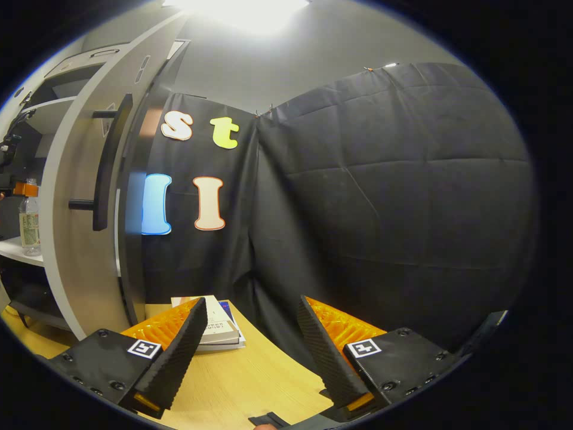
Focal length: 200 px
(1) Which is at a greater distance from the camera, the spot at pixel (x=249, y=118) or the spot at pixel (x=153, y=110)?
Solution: the spot at pixel (x=249, y=118)
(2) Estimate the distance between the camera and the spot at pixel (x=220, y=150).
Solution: about 972 millimetres
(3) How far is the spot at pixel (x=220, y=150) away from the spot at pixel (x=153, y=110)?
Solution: about 657 millimetres
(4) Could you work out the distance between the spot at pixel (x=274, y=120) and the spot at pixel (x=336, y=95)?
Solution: about 449 millimetres
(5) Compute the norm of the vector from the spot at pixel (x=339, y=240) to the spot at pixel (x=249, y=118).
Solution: about 1087 millimetres
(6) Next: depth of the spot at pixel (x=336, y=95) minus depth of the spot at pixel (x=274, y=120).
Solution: about -294 millimetres
